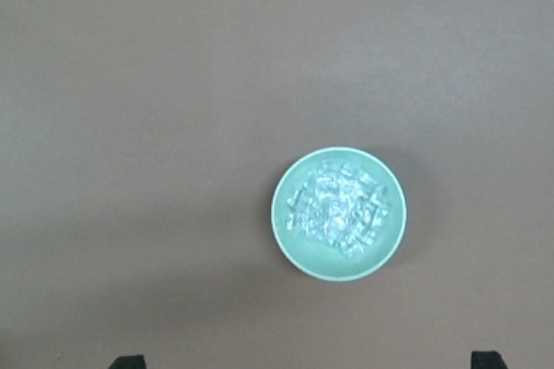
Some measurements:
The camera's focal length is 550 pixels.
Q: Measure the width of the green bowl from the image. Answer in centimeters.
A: Close to 13.5 centimetres.
